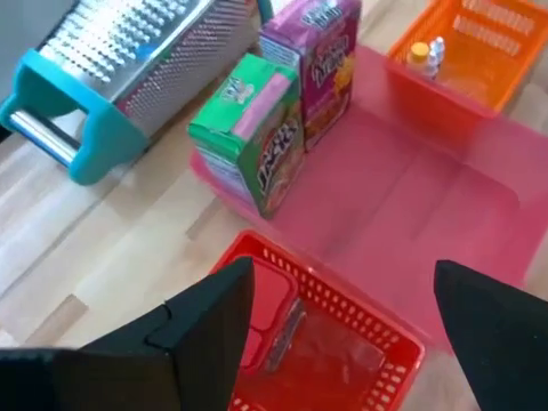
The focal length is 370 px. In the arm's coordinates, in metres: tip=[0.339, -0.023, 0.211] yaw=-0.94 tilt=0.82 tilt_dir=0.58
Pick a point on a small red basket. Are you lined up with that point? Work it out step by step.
Small red basket: pixel (320, 341)
Where the gripper would land if it went straight down: (312, 350)
Offset right in the image: about 0.007 m
Offset up in the image: about 0.006 m
Image right, in the arm's axes = (cos(yaw), sin(yaw)) = (cos(-0.94), sin(-0.94)) = (0.590, -0.808)
Image up, in the arm's axes = (-sin(yaw), cos(yaw)) = (0.808, 0.590)
Move = offset right * image right + offset up * image up = 0.007 * (0.590, -0.808) + 0.006 * (0.808, 0.590) = (0.009, -0.002) m
Goal = tip + move = (0.339, -0.023) + (0.009, -0.002) = (0.348, -0.025) m
Length of the move = sqrt(0.009^2 + (-0.002)^2) = 0.009 m
Lined up (within 0.02 m)? 0.009 < 0.02, so yes
